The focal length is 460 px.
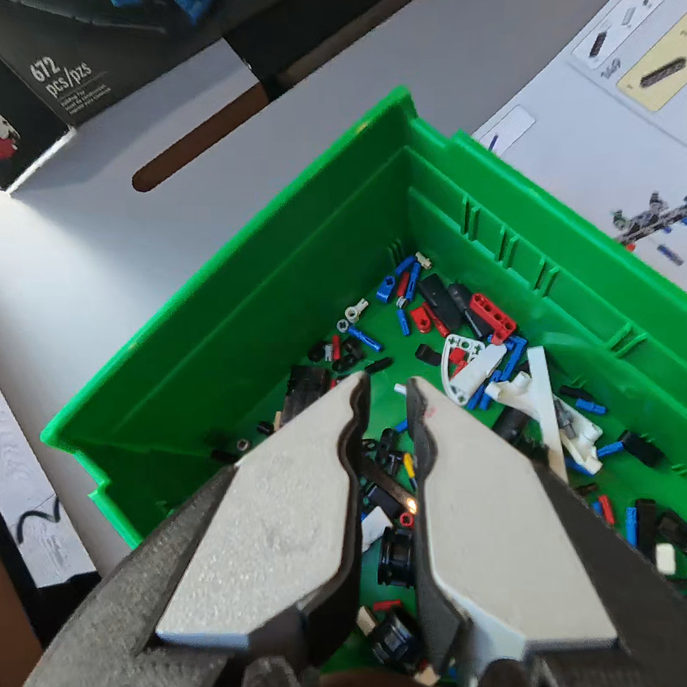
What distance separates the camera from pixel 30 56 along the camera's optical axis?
0.347 meters

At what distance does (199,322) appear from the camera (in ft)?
0.711

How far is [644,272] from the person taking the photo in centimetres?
16.6

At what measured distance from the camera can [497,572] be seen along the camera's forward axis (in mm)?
65

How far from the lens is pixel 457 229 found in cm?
24.4

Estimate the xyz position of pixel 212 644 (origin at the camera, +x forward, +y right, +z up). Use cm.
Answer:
(5.9, -1.8, -4.2)

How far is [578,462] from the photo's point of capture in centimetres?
22.3

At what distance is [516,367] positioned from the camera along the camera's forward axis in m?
0.257

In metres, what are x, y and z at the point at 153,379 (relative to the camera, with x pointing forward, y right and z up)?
(0.217, -0.084, -0.019)

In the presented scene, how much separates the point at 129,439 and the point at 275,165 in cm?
21.4

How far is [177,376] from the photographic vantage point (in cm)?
22.5

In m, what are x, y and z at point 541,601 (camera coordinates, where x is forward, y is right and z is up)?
(0.060, 0.030, -0.039)

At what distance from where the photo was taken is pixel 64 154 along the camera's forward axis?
39.0 centimetres

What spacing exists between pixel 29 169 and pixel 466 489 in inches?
16.63
